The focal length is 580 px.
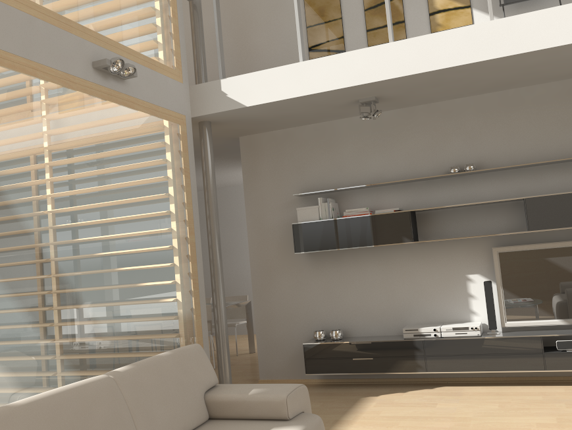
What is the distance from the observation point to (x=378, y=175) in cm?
590

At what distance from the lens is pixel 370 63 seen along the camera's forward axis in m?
4.83

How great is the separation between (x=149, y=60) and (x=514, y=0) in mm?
3298

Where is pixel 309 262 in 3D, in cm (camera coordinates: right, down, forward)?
(25, 50, 614)

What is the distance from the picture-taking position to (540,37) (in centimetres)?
435

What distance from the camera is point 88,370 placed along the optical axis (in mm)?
3861

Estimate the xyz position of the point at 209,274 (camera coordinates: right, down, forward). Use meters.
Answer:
(-1.42, 1.10, 10.89)

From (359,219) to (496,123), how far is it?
1580 mm

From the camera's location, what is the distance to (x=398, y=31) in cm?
586

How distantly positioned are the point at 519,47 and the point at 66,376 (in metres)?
3.95

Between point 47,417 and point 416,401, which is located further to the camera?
point 416,401

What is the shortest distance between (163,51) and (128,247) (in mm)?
1850

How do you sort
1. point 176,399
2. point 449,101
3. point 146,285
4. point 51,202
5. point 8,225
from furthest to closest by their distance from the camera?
point 449,101 → point 146,285 → point 51,202 → point 8,225 → point 176,399

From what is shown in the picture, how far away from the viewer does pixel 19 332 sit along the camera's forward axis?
3.38 metres

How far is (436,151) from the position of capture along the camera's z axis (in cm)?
568

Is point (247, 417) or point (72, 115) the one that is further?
point (72, 115)

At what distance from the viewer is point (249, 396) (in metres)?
3.35

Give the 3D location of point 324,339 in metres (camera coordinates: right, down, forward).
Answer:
(0.39, 1.26, 5.92)

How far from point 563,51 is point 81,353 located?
162 inches

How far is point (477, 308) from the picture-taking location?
5.50 meters

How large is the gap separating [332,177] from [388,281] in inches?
47.6

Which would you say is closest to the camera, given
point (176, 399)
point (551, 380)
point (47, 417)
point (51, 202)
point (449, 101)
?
point (47, 417)

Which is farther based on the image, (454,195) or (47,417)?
(454,195)
